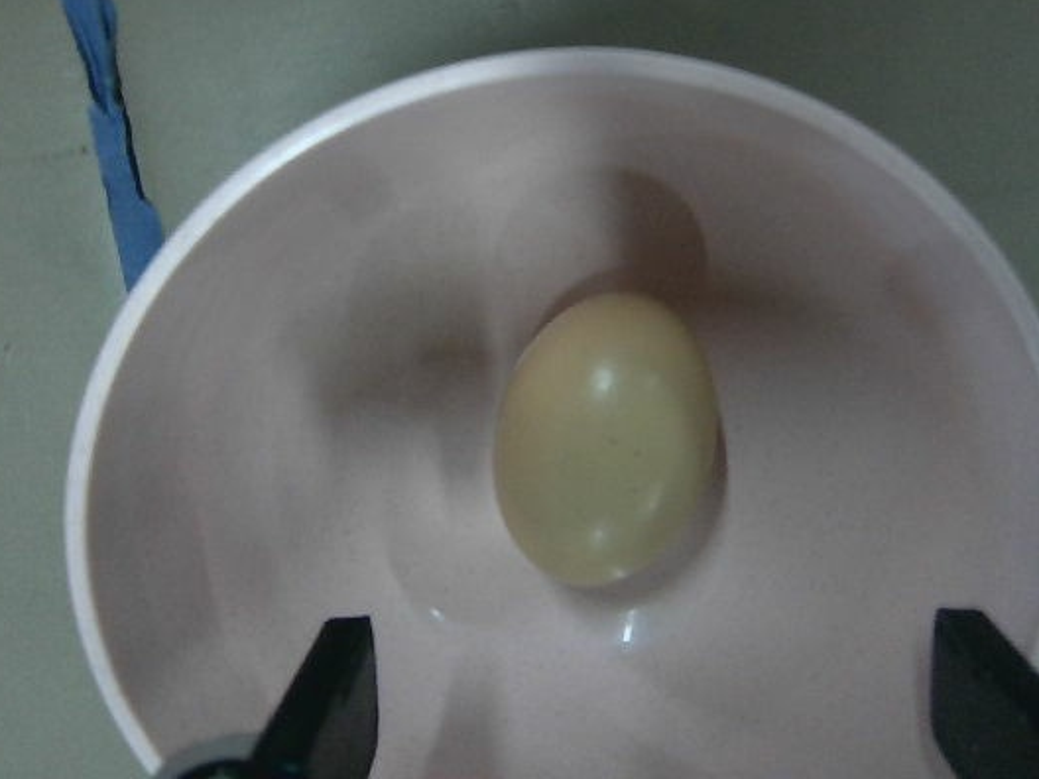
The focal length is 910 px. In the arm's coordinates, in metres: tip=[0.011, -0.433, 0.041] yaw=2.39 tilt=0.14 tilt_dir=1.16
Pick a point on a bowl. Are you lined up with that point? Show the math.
Bowl: pixel (280, 473)
Going straight down, the gripper lands at: (623, 526)
Offset right in the image: about -0.066 m
Offset up in the image: about 0.024 m
Image right, in the arm's axes = (cos(yaw), sin(yaw)) = (cos(2.39), sin(2.39)) = (-0.731, 0.683)
Image up, in the arm's axes = (-sin(yaw), cos(yaw)) = (-0.683, -0.731)
Move = offset right * image right + offset up * image up = -0.066 * (-0.731, 0.683) + 0.024 * (-0.683, -0.731) = (0.032, -0.063) m
Goal = tip + move = (0.011, -0.433) + (0.032, -0.063) = (0.043, -0.496) m
Distance to move = sqrt(0.032^2 + (-0.063)^2) = 0.071 m
Lined up (within 0.02 m)? 0.071 >= 0.02, so no
